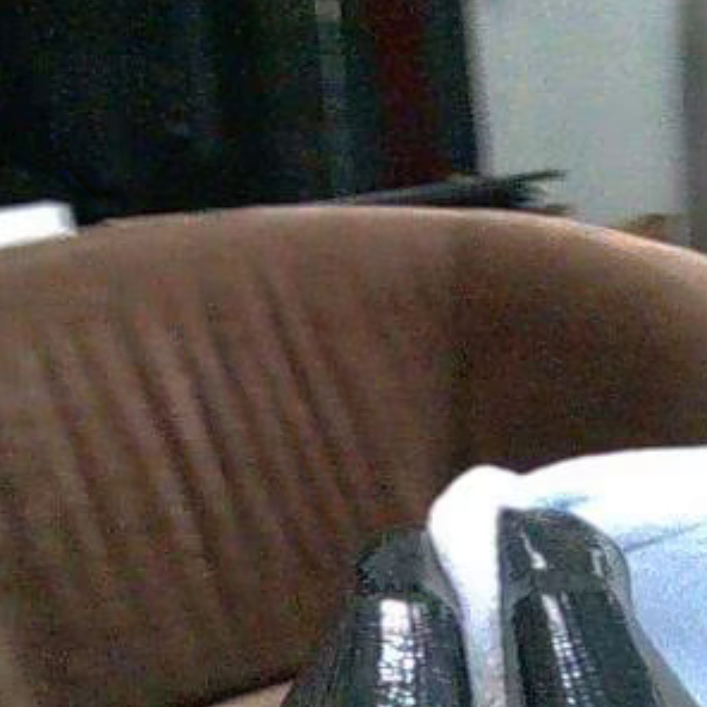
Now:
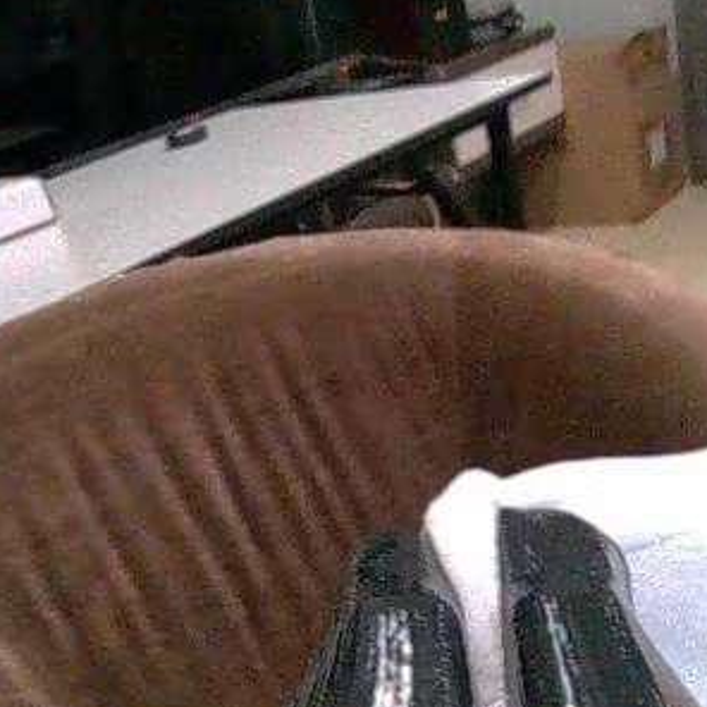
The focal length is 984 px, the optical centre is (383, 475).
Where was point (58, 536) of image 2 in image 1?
[9, 424]
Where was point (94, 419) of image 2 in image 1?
[69, 323]
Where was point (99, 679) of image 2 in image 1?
[28, 583]
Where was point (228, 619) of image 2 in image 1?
[179, 546]
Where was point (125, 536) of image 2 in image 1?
[81, 438]
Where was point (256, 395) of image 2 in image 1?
[239, 324]
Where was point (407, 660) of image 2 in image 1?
on the gripper
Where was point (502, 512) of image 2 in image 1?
on the gripper
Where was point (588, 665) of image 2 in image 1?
on the gripper
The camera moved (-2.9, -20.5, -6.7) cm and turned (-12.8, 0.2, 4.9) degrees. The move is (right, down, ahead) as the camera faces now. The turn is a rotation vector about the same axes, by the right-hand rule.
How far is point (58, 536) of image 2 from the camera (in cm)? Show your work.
Same point in image 1: (9, 424)
Lens distortion: small
Without the rotation = (9, 424) rotated by (12.8, -0.2, -4.9) degrees = (-20, 231)
Disparity in y = 231 − 536 = -305 px
Pixels from centre = 231 − 475 = -244 px
Depth = (focal length × move down − pixels from centre × move ahead) / disparity = (984 × (-20.5) − (-244) × (-6.7)) / (-305) = (-20172 − 1634.8) / (-305) = -21806.8 / (-305) = 71.5 cm
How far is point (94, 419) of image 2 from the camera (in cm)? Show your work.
Same point in image 1: (69, 323)
Lens distortion: small
Without the rotation = (69, 323) rotated by (12.8, -0.2, -4.9) degrees = (24, 116)
Disparity in y = 116 − 419 = -303 px
Pixels from centre = 116 − 475 = -359 px
Depth = (focal length × move down − pixels from centre × move ahead) / disparity = (984 × (-20.5) − (-359) × (-6.7)) / (-303) = (-20172 − 2405.3) / (-303) = -22577.3 / (-303) = 74.5 cm
